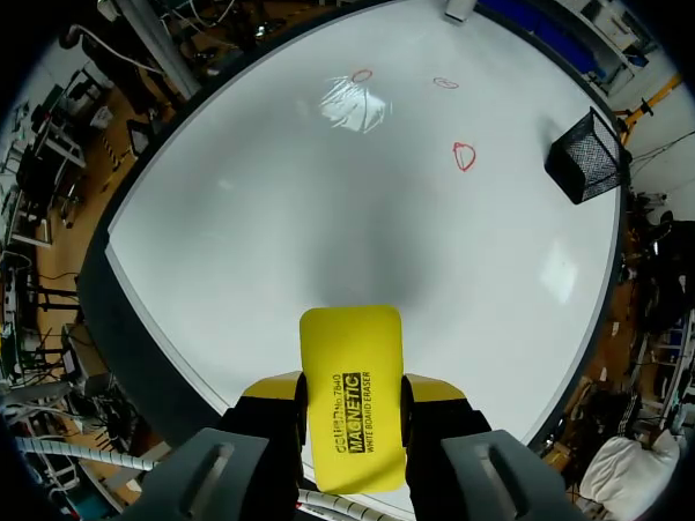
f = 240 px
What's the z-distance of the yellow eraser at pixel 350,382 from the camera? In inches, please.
3.6 inches.

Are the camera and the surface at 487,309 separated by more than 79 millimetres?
Yes.

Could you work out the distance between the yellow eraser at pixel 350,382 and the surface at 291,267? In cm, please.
12.7 centimetres.

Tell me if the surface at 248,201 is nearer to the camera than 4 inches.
No.

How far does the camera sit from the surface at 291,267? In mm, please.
201 millimetres.

